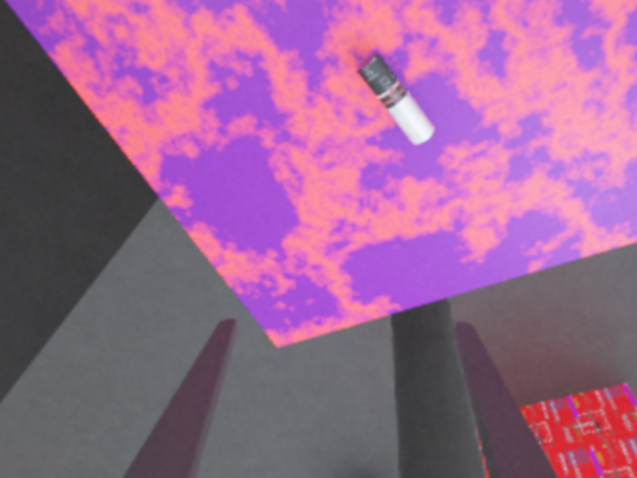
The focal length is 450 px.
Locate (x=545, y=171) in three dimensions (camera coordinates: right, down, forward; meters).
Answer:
(0.134, -0.040, 0.246)

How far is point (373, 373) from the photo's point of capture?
1.358m

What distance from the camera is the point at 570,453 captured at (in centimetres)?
122.5

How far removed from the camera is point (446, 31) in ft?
0.682

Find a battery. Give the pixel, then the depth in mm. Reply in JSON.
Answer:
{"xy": [395, 98], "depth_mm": 217}

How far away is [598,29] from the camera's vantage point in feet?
0.651

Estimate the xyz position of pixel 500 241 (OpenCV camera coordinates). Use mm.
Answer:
(120, 1, 279)

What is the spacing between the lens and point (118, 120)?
0.845ft

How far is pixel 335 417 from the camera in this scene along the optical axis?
150.4cm

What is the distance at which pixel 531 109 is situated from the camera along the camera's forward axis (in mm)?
226

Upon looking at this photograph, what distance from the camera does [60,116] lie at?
2.322 ft
